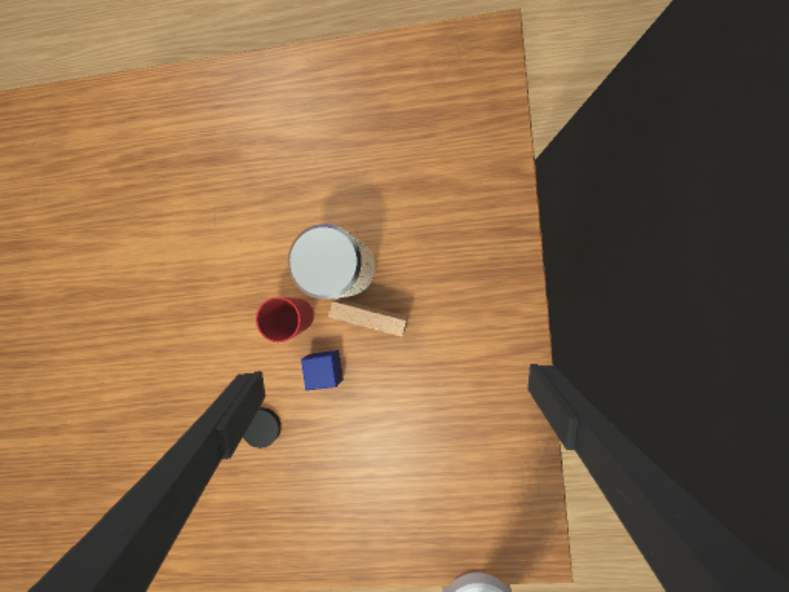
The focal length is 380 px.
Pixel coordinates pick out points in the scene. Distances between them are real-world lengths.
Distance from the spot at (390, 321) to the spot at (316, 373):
4.3 inches
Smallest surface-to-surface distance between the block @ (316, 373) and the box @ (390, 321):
1.7 inches
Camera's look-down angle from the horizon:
85°
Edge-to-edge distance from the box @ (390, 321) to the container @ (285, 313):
1.1 inches
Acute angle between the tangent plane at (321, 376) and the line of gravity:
90°
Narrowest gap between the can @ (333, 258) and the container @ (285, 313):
1.0 inches
